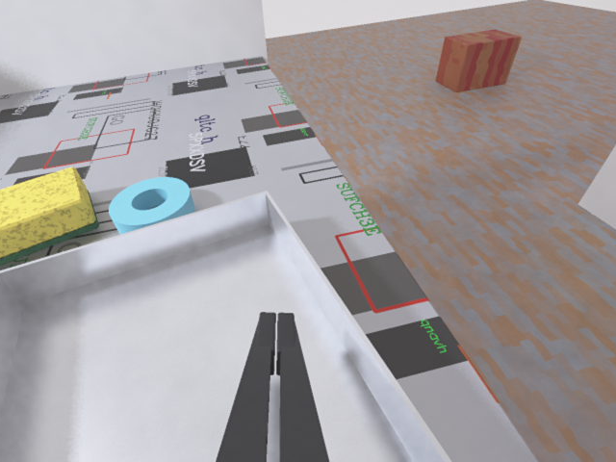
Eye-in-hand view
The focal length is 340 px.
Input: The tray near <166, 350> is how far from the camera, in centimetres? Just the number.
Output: 19.5
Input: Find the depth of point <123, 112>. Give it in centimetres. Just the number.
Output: 48.9
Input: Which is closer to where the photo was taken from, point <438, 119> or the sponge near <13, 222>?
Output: sponge near <13, 222>
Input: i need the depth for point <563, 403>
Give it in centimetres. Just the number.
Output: 92.5
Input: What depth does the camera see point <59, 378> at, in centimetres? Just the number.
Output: 18.2
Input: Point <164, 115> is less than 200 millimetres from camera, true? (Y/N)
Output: N
